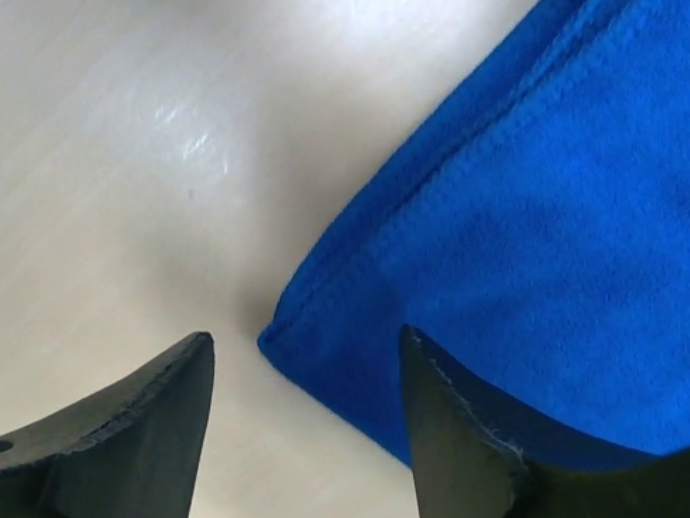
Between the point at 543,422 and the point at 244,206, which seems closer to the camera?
the point at 543,422

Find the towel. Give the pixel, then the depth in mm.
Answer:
(550, 196), 152 mm

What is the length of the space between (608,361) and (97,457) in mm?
143

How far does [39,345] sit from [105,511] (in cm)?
11.6

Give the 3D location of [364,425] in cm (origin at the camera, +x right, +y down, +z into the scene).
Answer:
(0.6, 5.2, 17.8)

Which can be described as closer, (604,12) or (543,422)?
(543,422)

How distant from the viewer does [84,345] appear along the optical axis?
0.567 ft

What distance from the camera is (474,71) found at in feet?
0.48

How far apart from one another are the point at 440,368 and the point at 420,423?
1.4 cm

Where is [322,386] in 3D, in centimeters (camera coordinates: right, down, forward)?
(-0.7, 3.9, 17.3)

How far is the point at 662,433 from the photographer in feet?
0.56

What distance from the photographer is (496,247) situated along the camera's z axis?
156 mm

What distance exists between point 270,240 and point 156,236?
0.109ft

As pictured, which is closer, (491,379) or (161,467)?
(161,467)

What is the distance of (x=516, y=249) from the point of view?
157 mm

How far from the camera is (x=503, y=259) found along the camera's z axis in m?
0.16

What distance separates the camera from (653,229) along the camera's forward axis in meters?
0.15

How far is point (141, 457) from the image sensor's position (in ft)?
0.30
